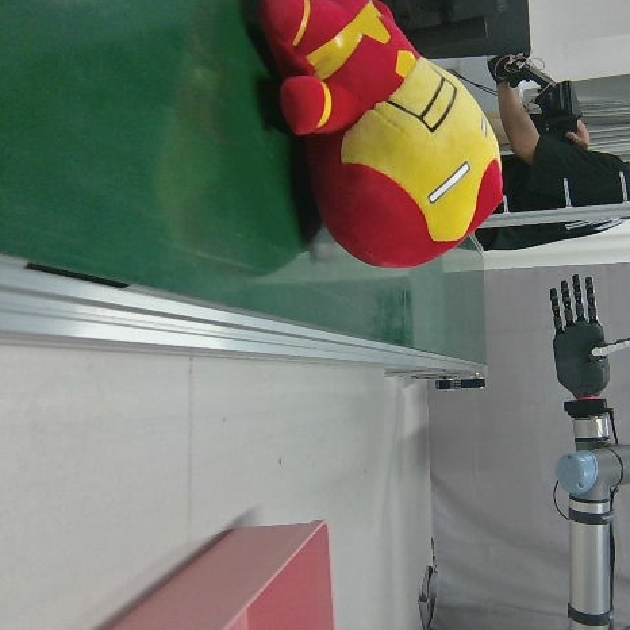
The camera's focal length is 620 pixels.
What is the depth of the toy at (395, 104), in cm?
38.7
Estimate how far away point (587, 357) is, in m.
1.302
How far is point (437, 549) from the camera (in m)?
1.682
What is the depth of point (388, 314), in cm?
59.6
